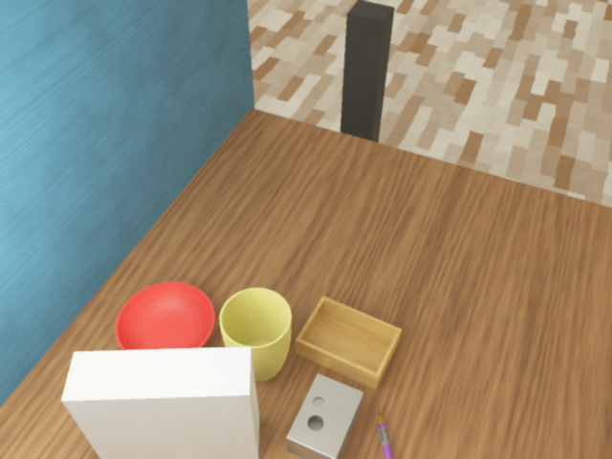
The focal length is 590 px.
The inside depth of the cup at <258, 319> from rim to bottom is 92 mm.
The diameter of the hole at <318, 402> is 13 mm.
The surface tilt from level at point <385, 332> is 89°.
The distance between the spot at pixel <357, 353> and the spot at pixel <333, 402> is 93 mm.
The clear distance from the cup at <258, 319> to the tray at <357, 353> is 11 mm.
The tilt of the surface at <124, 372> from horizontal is 0°.
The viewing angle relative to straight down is 42°.
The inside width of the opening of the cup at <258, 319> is 75 mm.
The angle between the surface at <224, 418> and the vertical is 0°.
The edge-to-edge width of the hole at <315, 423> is 18 mm.
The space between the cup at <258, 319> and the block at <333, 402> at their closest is 41 mm.
